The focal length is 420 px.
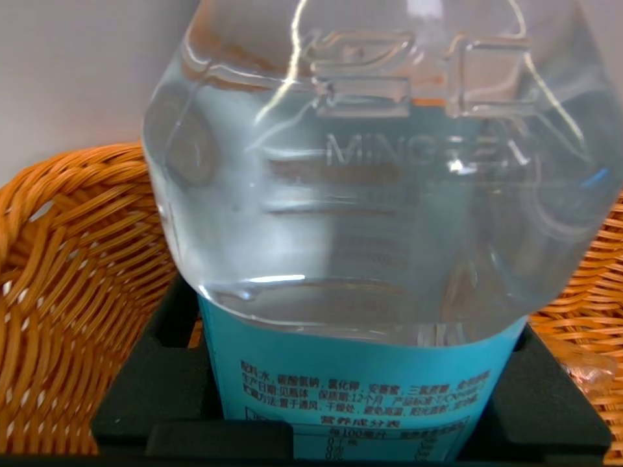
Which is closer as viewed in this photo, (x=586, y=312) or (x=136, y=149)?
(x=136, y=149)

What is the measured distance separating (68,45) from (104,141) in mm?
38

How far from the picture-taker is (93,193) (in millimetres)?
139

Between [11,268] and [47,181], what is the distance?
29 millimetres

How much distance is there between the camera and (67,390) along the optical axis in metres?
0.13

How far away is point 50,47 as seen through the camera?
0.380ft

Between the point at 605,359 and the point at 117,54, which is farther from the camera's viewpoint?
the point at 605,359

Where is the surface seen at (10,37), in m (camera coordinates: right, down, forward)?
(-0.084, -0.055, 0.112)

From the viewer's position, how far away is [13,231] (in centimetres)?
12.1

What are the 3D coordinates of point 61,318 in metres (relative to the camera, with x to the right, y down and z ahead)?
(-0.084, 0.029, 0.136)

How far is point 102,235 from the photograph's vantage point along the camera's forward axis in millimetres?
146

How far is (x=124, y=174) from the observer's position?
0.457 ft

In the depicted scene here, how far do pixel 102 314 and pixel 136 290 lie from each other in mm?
18

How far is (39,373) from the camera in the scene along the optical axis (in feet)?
0.40

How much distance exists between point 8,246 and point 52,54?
0.06 m

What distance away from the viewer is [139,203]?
149 mm

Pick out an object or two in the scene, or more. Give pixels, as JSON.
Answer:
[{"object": "water bottle", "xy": [386, 195]}]

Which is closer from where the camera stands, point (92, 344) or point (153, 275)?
point (92, 344)
